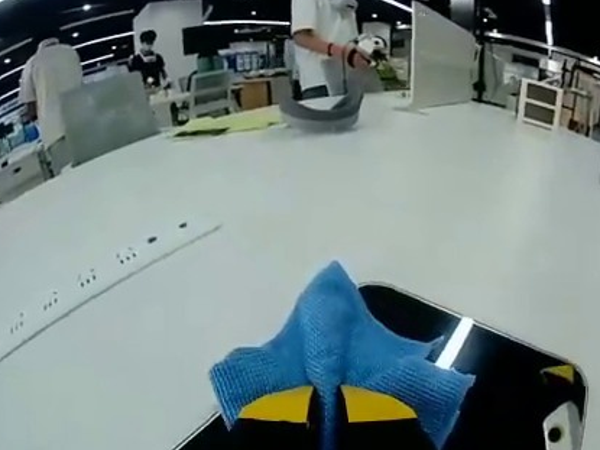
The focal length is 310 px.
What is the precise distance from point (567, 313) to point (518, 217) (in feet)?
0.46

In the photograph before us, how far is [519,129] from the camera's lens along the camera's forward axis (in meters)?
0.73

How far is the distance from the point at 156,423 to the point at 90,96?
145.8cm

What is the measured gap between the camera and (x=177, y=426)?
4.44 inches

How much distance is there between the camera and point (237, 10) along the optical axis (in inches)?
202.91

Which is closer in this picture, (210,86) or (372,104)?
(372,104)

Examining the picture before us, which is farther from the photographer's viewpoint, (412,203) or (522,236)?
(412,203)

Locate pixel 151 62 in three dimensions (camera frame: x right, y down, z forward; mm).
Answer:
(-1952, -2148, 3245)

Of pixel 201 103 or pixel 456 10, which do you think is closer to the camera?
pixel 456 10

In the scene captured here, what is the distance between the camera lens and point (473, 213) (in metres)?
0.27

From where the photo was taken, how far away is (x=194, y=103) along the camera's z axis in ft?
8.41

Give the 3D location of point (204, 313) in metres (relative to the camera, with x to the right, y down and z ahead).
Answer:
(-0.061, 0.054, 0.180)

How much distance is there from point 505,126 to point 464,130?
265mm

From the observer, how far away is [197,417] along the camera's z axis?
0.385 feet

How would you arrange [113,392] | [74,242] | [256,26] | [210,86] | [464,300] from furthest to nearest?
1. [256,26]
2. [210,86]
3. [74,242]
4. [464,300]
5. [113,392]

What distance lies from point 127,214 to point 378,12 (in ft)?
22.36

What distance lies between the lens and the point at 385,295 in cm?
17.5

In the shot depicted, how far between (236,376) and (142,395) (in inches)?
2.63

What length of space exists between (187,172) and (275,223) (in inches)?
8.73

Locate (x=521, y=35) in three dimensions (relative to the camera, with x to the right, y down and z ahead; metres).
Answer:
(4.401, -4.098, 4.133)

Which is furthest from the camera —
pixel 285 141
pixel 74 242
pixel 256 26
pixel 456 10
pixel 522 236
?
pixel 256 26

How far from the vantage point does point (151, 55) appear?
3.21m

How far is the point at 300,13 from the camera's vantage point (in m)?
1.19
